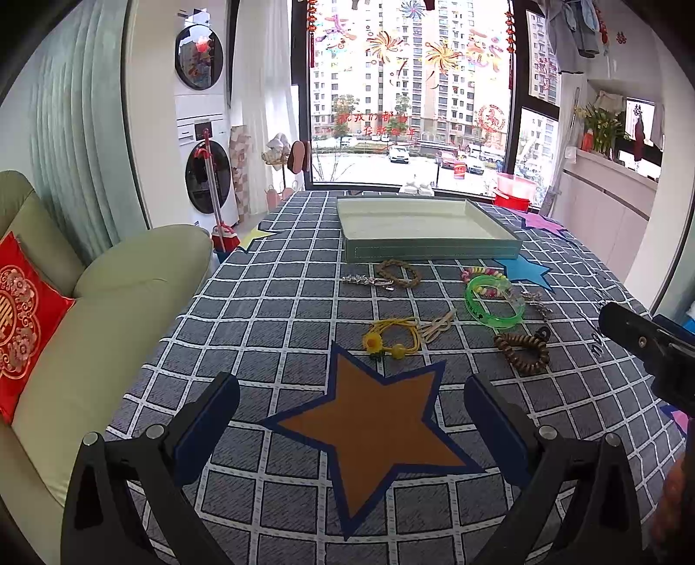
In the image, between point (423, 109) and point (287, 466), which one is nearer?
point (287, 466)

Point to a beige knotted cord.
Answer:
[439,326]

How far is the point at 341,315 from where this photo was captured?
0.281 metres

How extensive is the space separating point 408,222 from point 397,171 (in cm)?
197.7

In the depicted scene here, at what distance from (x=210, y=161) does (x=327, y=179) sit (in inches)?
51.24

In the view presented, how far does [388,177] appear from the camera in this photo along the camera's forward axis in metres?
2.228

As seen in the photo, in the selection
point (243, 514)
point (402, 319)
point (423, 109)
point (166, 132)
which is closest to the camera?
point (243, 514)

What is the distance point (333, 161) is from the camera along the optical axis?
2189 millimetres

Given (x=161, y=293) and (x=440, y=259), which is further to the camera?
(x=161, y=293)

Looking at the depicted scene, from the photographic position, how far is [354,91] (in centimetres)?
176.5

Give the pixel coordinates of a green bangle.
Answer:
(494, 300)

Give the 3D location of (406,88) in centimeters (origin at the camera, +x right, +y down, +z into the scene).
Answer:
(46.1, -172.1, 168.8)

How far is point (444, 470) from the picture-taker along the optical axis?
150mm

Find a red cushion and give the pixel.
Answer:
[21,321]

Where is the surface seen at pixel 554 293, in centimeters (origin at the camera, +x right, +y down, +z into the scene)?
(30.2, -0.6, 31.2)

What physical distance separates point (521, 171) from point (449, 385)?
2.549 m

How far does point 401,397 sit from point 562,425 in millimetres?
154

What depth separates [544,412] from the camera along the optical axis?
6.84 inches

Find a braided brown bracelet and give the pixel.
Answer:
(400, 273)

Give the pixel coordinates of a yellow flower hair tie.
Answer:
(391, 339)

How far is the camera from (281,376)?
21.8 centimetres

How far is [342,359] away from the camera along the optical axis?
0.235 m

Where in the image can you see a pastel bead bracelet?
(478, 271)
